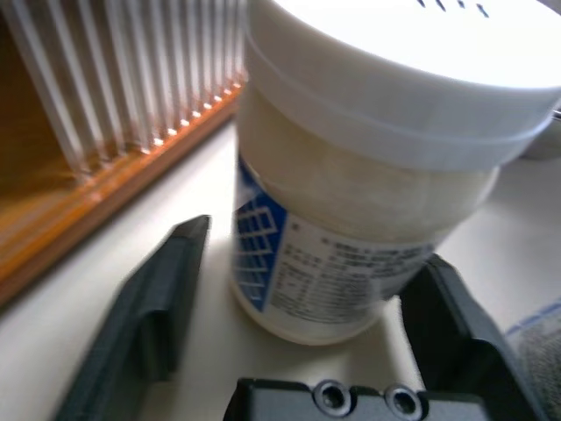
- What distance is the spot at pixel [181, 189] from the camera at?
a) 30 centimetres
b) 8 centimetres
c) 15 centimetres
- c
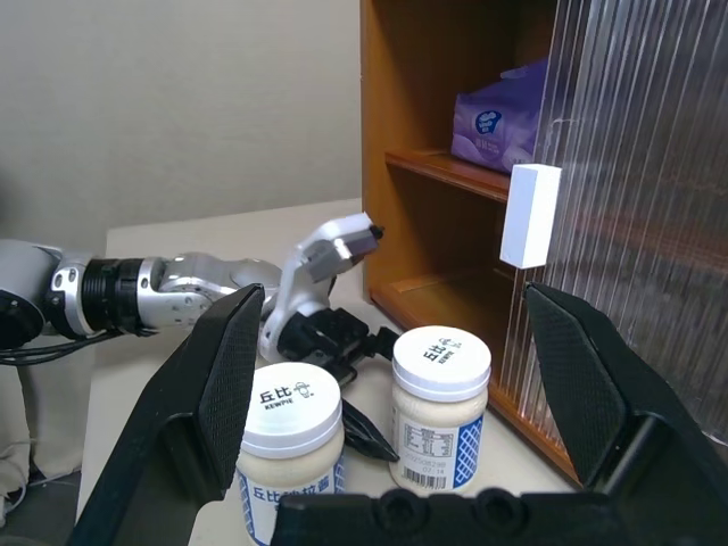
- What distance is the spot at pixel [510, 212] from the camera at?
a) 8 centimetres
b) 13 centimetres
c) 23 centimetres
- c
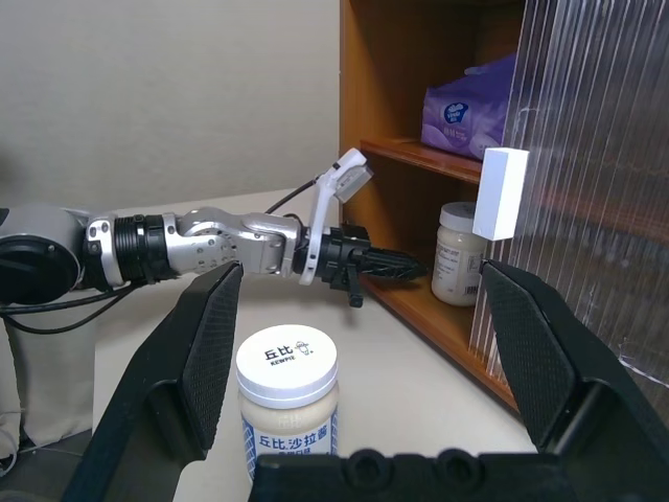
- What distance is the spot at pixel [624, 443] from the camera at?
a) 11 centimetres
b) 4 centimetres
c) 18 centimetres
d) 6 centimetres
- d
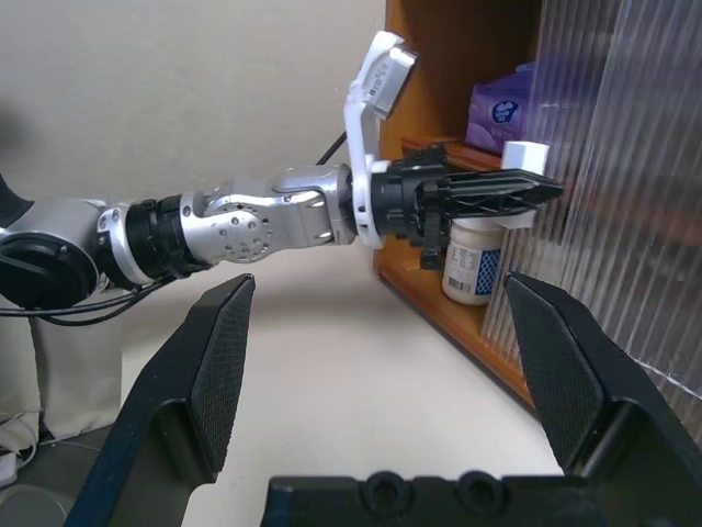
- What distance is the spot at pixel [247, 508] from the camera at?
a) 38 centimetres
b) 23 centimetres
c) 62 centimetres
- b
